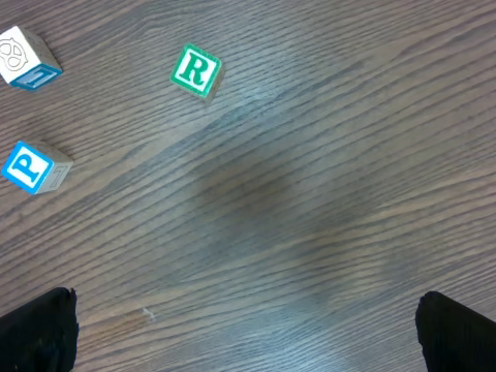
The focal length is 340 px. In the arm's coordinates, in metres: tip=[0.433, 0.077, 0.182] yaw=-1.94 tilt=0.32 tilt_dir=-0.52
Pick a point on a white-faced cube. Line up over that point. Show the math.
White-faced cube: pixel (19, 53)
Going straight down, the gripper lands at: (246, 200)
Error right in the picture ≈ -0.159 m
Error up in the picture ≈ 0.110 m
Picture right, in the arm's axes = (cos(yaw), sin(yaw)) = (cos(-1.94), sin(-1.94)) = (-0.361, -0.933)
Picture up, in the arm's axes = (-sin(yaw), cos(yaw)) = (0.933, -0.361)
Move = error right × picture right + error up × picture up = -0.159 × (-0.361, -0.933) + 0.110 × (0.933, -0.361) = (0.160, 0.109) m
Target = tip + move = (0.433, 0.077) + (0.160, 0.109) = (0.593, 0.186) m
Distance to move = √(0.160² + 0.109²) = 0.194 m
Lined up already (within 0.02 m)? 0.194 ≥ 0.02, so no
